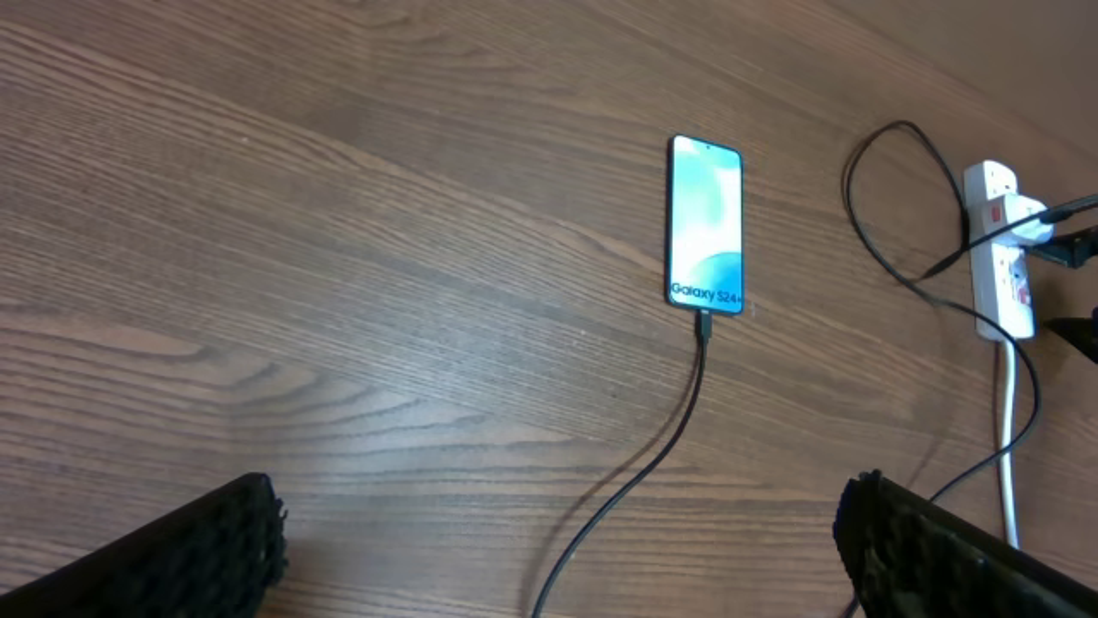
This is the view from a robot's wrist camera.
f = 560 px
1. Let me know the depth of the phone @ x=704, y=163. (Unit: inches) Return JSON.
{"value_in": 19.6}
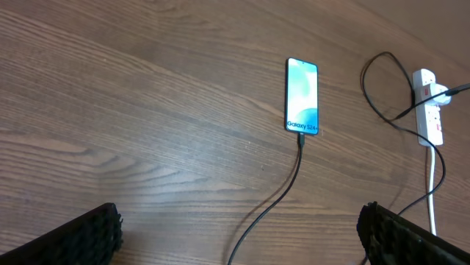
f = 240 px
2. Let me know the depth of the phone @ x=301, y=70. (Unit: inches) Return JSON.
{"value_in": 19.6}
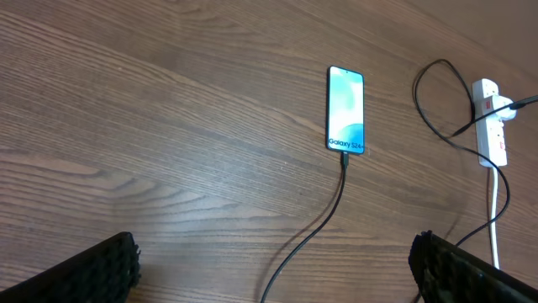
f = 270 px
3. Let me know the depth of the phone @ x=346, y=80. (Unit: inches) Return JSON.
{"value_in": 19.7}
